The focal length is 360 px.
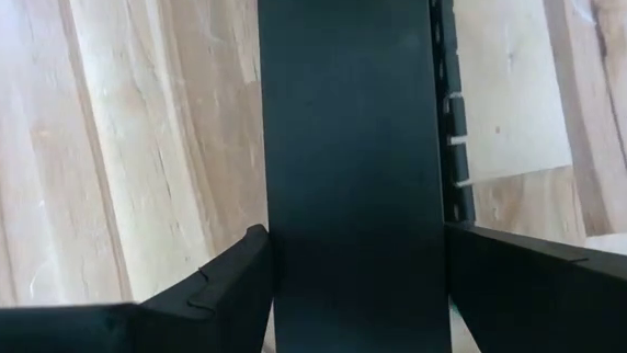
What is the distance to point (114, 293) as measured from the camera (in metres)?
0.197

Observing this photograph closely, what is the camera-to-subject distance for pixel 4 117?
20.6cm

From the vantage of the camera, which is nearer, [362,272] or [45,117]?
[362,272]

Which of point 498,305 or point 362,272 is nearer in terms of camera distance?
point 498,305

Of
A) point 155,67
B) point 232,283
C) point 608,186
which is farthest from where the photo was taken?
point 155,67

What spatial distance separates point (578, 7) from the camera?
0.457 ft

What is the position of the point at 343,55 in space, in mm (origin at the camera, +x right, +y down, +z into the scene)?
(8, -32, 94)

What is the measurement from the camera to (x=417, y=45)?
9.1 centimetres

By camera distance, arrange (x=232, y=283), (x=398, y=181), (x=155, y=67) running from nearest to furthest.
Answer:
(x=232, y=283)
(x=398, y=181)
(x=155, y=67)

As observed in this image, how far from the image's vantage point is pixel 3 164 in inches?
8.19

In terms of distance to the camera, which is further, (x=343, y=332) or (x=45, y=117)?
(x=45, y=117)

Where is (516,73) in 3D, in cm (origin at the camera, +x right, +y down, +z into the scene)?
(8.5, -4.3, 14.6)

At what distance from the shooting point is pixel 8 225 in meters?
0.210

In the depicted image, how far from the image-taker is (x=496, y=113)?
0.149 m

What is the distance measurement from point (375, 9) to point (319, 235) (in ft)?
0.202

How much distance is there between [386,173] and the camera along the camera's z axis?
93mm

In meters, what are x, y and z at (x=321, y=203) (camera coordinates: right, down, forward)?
(0.002, 0.007, 0.096)

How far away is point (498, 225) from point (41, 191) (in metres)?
0.240

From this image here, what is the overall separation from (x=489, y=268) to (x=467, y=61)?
10.5cm

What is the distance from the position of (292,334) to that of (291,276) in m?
0.017

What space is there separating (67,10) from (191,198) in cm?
12.3

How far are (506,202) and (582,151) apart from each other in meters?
0.036

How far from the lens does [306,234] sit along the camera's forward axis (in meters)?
0.097
